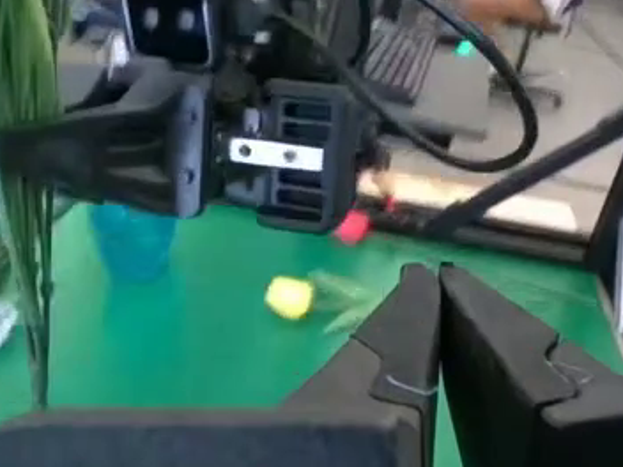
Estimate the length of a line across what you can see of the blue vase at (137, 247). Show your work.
Real span ≈ 7.0 cm
Endpoints: (96, 241), (169, 253)
Apparent span = √((169 − 96)² + (253 − 241)²) = 74 px
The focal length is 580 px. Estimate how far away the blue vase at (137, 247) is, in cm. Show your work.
Distance from the camera = focal length × real span ÷ apparent span = 580 × 7.0 ÷ 74 = 54.9 cm
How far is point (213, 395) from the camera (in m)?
0.483
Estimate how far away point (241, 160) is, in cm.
24.9
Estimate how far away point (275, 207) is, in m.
0.251
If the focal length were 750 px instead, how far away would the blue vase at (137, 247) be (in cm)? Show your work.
Distance from the camera = focal length × real span ÷ apparent span = 750 × 7.0 ÷ 74 = 70.9 cm
